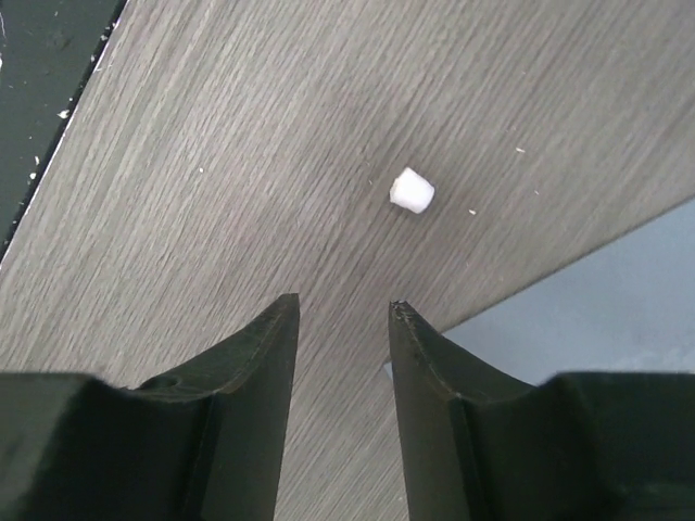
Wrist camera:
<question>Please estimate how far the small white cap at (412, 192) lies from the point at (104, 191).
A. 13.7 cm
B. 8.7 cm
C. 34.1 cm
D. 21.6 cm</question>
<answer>A.</answer>
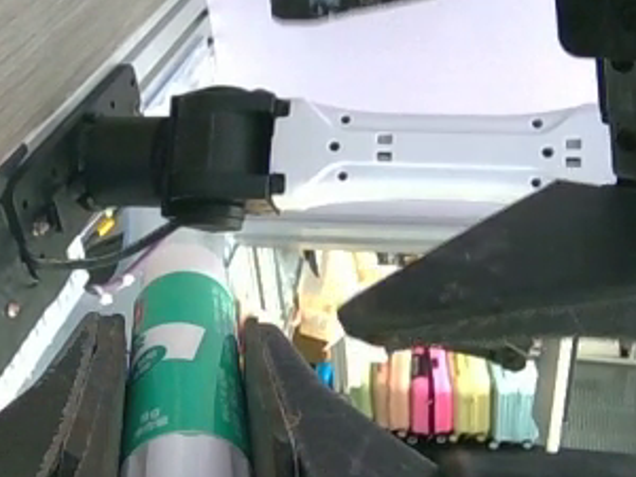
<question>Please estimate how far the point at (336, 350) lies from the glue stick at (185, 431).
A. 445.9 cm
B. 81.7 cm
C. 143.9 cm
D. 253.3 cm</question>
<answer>C.</answer>
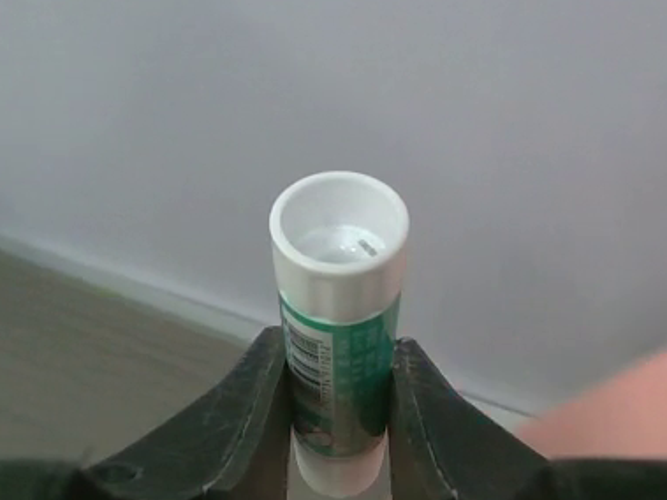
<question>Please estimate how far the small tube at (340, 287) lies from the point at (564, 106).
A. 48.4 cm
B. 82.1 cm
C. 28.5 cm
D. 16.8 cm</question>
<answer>C.</answer>
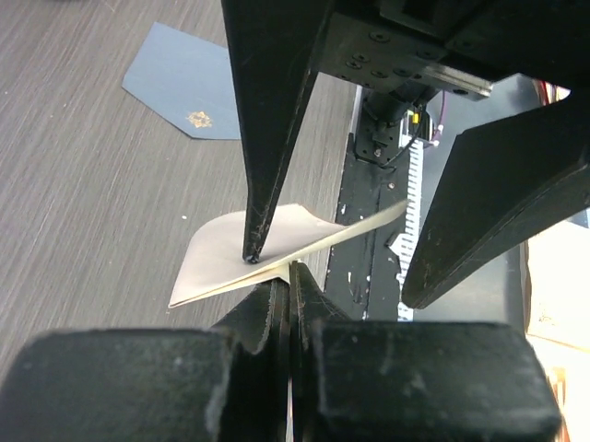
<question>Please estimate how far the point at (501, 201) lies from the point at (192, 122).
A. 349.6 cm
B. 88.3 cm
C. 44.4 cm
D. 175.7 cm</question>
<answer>C.</answer>
